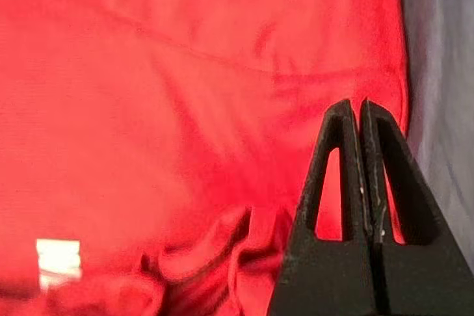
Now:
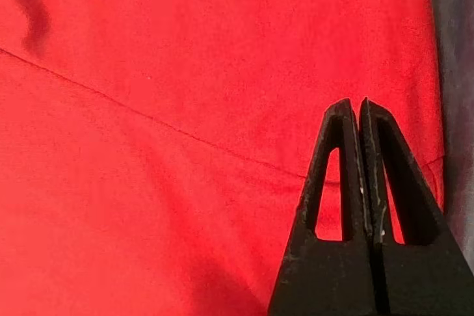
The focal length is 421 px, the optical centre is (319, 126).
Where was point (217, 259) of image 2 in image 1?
[222, 163]
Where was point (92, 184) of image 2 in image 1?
[117, 102]
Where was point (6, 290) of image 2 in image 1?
[37, 202]
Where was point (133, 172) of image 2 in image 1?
[152, 90]
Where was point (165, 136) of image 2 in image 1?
[180, 57]
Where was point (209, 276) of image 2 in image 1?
[214, 178]
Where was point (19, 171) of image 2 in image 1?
[54, 94]
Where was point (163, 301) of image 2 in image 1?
[175, 203]
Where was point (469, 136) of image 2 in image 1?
[424, 42]
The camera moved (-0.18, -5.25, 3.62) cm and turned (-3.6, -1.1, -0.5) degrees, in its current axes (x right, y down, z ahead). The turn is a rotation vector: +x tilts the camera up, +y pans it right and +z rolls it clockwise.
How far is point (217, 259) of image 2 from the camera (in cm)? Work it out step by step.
Same point in image 1: (222, 163)
Lens distortion: small
With the camera's turn undone = (222, 163) rotated by (3.6, 1.1, 0.5) degrees = (231, 136)
Disparity in y = 136 − 259 = -123 px
Pixels from centre = 136 − 126 = 10 px
Depth = (focal length × move down − pixels from centre × move ahead) / disparity = (421 × (-5.25) − 10 × 3.62) / (-123) = (-2210.25 − 36.2) / (-123) = -2246.45 / (-123) = 18.3 cm
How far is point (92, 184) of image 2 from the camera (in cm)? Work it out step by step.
Same point in image 1: (117, 102)
Lens distortion: small
With the camera's turn undone = (117, 102) rotated by (3.6, 1.1, 0.5) degrees = (126, 74)
Disparity in y = 74 − 184 = -110 px
Pixels from centre = 74 − 126 = -52 px
Depth = (focal length × move down − pixels from centre × move ahead) / disparity = (421 × (-5.25) − (-52) × 3.62) / (-110) = (-2210.25 − (-188.24)) / (-110) = -2022.01 / (-110) = 18.4 cm
